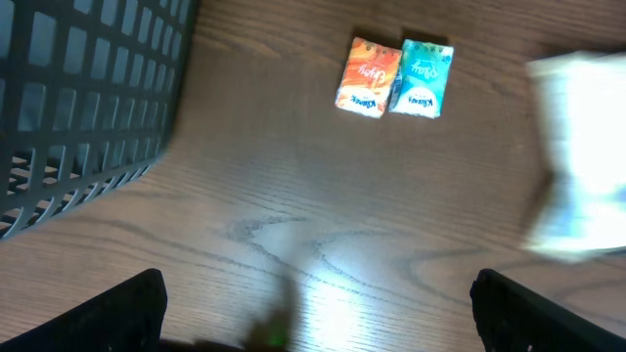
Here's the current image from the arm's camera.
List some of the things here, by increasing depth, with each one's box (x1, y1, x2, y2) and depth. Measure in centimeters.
gray plastic basket: [0, 0, 196, 240]; 19.9 cm
teal candy packet: [389, 39, 454, 118]; 32.5 cm
orange candy packet: [335, 37, 401, 118]; 33.1 cm
white plastic package: [527, 52, 626, 261]; 34.8 cm

